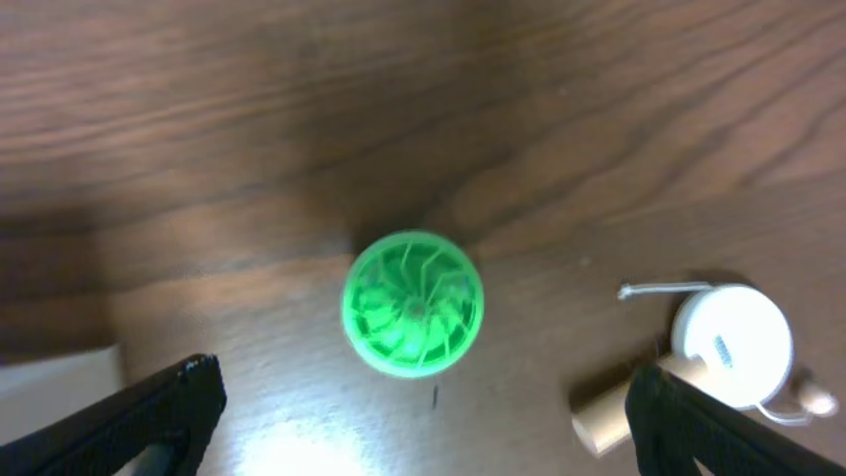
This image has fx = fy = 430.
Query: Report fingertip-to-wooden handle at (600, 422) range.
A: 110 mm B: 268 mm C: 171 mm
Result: A
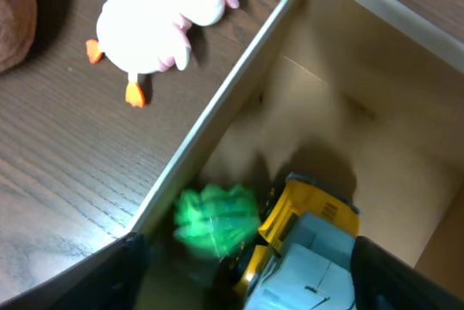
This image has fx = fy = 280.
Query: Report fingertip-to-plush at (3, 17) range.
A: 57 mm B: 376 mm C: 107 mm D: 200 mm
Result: D
